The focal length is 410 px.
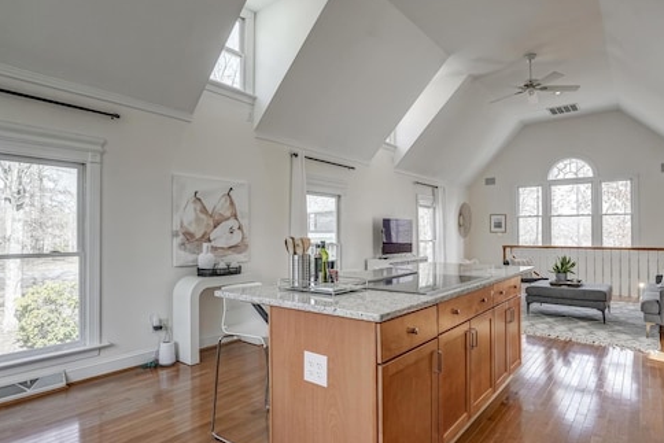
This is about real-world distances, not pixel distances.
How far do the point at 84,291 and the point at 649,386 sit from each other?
474cm

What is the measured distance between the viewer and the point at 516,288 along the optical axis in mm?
3192

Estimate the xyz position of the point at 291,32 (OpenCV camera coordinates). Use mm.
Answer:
(-421, -1976, 4410)

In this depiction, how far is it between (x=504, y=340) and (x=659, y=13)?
120 inches

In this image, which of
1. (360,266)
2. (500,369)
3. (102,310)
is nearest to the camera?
(500,369)

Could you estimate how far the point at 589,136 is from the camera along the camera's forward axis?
849cm

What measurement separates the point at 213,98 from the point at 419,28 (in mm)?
2505

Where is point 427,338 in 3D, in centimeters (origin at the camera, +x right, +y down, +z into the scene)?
(45, 55, 189)

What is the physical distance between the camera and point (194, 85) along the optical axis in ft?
13.3

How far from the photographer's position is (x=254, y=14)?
4.91 metres

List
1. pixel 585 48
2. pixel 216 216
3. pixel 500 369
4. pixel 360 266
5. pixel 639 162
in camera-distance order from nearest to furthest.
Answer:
pixel 500 369
pixel 216 216
pixel 585 48
pixel 360 266
pixel 639 162

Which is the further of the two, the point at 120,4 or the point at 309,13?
the point at 309,13

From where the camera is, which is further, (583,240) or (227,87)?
(583,240)

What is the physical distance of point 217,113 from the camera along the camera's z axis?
14.9ft

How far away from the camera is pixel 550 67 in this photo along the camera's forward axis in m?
6.11

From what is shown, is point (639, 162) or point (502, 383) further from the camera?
point (639, 162)

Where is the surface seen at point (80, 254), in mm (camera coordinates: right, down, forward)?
(-2162, 290, 3545)

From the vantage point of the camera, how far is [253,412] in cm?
278

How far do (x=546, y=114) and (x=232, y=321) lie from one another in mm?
7590

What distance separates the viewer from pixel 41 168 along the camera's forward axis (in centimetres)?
337

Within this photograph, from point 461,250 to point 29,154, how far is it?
846cm

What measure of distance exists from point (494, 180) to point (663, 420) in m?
7.62

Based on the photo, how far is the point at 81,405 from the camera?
2937 mm
